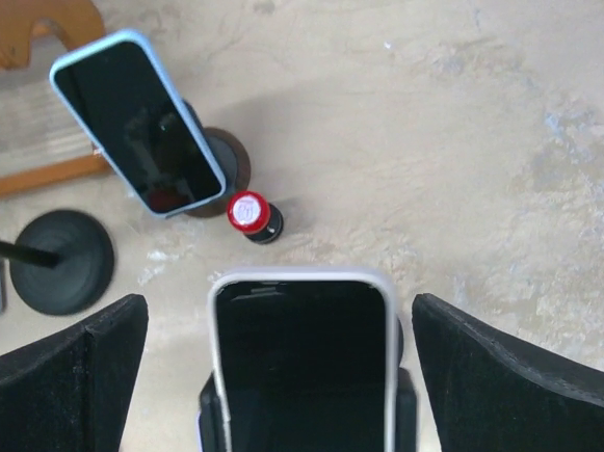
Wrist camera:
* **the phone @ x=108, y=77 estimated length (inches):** 6
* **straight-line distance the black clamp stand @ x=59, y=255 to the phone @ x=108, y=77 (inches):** 8
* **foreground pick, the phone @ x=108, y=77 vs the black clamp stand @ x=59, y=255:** phone
